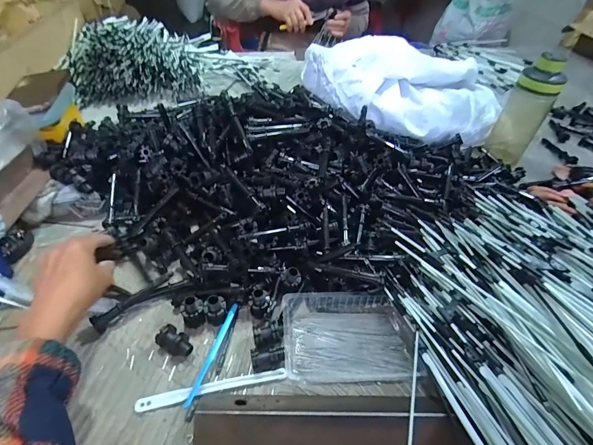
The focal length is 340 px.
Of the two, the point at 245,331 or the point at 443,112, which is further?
the point at 443,112

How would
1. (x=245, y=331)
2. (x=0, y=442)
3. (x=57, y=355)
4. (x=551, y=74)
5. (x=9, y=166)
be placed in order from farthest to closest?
(x=551, y=74), (x=9, y=166), (x=245, y=331), (x=57, y=355), (x=0, y=442)

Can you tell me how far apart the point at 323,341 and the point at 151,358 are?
0.18 meters

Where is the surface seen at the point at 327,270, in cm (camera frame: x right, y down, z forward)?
(3.6, 5.6, 39.4)

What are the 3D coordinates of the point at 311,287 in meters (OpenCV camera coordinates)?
(0.018, 0.081, 0.418)

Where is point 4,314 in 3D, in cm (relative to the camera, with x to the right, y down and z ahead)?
(-33.1, 10.4, 38.1)

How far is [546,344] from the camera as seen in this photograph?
0.27 m

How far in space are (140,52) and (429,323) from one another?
0.82 metres

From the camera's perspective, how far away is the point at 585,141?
74.3 cm

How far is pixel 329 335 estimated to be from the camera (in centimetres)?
37.4

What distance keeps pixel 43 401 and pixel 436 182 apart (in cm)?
53.2

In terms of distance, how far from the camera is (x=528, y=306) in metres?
0.29

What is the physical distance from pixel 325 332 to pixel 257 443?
128 millimetres

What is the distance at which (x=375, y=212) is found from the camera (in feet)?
1.57

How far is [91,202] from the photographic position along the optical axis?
494 millimetres

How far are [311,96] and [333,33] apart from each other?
2.681ft

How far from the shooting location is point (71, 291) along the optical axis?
320 mm

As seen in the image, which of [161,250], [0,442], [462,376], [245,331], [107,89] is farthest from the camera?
[107,89]

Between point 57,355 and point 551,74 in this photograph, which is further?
point 551,74

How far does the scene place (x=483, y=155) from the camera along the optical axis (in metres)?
0.64

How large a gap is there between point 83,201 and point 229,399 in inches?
14.35

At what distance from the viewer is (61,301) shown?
30.9 cm

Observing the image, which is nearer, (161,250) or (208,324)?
(208,324)
